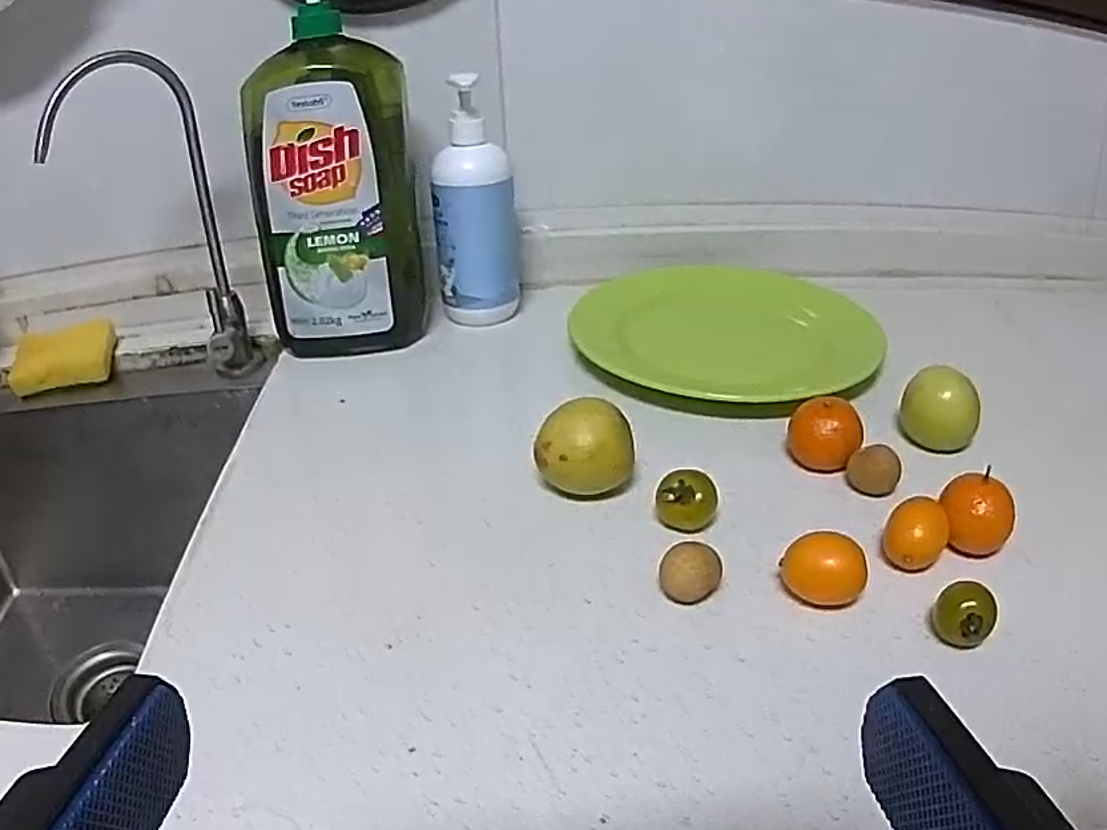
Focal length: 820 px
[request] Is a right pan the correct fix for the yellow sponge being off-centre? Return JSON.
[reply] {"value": "no"}
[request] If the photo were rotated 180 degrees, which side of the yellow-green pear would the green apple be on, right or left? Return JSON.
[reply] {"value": "left"}
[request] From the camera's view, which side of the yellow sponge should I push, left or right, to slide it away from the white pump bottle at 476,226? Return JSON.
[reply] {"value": "right"}
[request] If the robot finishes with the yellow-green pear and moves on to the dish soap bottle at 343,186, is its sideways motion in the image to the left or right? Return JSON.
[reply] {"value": "left"}
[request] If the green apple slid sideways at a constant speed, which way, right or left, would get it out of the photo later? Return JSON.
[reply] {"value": "left"}
